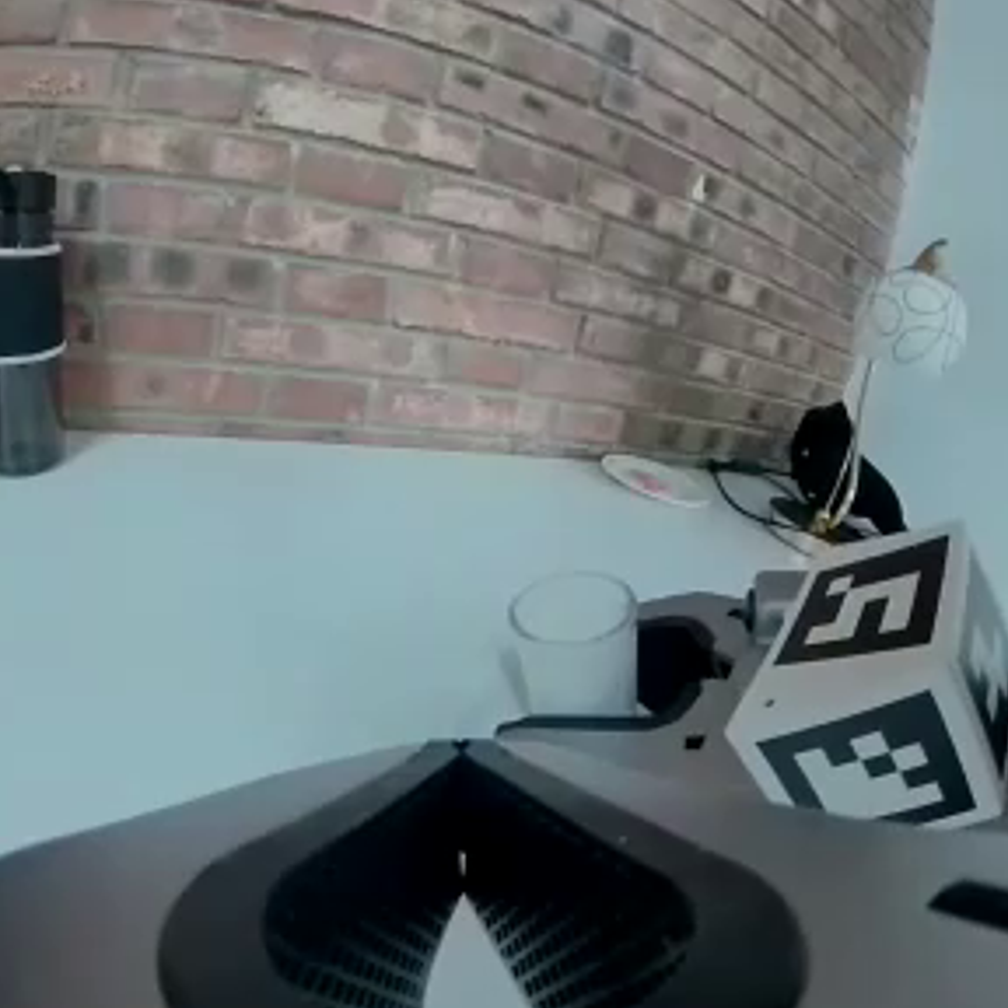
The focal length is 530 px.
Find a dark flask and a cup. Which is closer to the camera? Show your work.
Dark flask: pixel (5, 327), depth ~ 32.0 cm
Cup: pixel (579, 645), depth ~ 21.0 cm
Comparison: 21.0 < 32.0
Answer: cup
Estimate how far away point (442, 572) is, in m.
0.41
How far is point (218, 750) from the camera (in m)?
0.23
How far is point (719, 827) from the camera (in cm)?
6.1
